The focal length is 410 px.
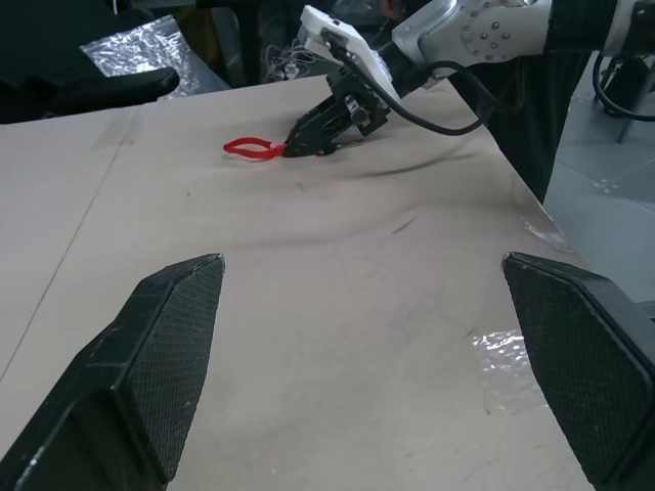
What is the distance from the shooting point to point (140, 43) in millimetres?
1024

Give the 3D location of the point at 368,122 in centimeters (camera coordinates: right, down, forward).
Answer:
(3.9, -11.5, 37.5)

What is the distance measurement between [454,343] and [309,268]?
111 mm

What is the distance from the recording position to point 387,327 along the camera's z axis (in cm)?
24.9

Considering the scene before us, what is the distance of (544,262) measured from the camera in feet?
0.287

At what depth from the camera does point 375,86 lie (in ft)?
1.099

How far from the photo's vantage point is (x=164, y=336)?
6.9cm

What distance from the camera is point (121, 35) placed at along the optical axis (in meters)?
1.006

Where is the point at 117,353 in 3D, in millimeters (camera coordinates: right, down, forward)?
(-32, 16, 62)

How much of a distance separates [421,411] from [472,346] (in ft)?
0.165

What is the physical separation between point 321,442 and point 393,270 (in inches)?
4.81

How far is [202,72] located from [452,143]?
922 mm

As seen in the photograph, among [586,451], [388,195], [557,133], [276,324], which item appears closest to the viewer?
[586,451]

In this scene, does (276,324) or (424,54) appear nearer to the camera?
(276,324)

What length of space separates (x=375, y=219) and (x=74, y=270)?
0.247 metres

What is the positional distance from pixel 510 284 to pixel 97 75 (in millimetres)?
1123

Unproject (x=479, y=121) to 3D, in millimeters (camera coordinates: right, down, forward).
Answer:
(144, -119, 381)

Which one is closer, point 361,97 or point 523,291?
point 523,291

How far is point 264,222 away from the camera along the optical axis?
33.4cm

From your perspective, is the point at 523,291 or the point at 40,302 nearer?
the point at 523,291

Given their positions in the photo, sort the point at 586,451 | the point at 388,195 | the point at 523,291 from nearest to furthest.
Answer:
the point at 586,451 < the point at 523,291 < the point at 388,195

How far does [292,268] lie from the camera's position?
293 millimetres

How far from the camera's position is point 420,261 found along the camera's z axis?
28.4cm
